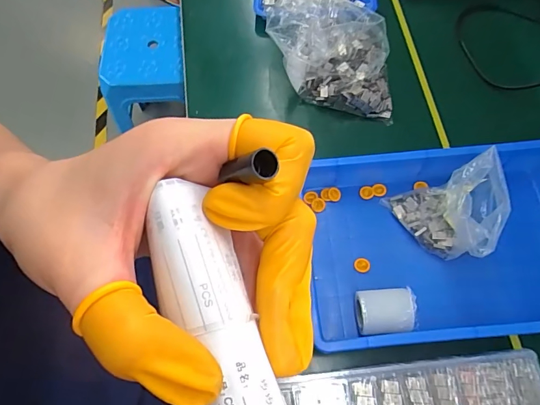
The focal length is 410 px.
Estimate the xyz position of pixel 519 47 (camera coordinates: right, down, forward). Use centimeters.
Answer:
(42.8, -26.6, 70.0)

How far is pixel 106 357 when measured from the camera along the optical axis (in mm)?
107

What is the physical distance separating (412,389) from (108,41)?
1.227m

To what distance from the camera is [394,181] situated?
1.971 feet

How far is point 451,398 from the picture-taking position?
41.5 cm

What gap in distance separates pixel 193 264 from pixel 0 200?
0.279 feet

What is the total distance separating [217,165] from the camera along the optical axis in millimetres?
129

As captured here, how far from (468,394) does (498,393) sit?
3.0cm

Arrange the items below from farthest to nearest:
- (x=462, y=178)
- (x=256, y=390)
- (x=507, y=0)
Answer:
1. (x=507, y=0)
2. (x=462, y=178)
3. (x=256, y=390)

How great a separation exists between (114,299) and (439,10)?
81.9 cm

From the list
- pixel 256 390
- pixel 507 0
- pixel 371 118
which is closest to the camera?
pixel 256 390

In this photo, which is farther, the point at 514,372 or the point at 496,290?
the point at 496,290

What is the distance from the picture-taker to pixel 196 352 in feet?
0.357

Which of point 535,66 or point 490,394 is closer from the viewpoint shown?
point 490,394

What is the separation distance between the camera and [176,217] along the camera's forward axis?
0.403ft

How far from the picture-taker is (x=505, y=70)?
71.3 cm

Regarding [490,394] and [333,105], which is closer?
[490,394]

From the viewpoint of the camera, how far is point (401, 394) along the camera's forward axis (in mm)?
420

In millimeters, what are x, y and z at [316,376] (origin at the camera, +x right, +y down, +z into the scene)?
(49, 185, 434)

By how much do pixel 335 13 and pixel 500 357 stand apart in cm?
52.9

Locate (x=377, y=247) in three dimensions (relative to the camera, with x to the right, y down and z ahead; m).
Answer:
(0.147, 0.061, 0.557)

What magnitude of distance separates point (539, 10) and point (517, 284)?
1.670 ft

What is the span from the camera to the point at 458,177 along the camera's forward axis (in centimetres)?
50.9
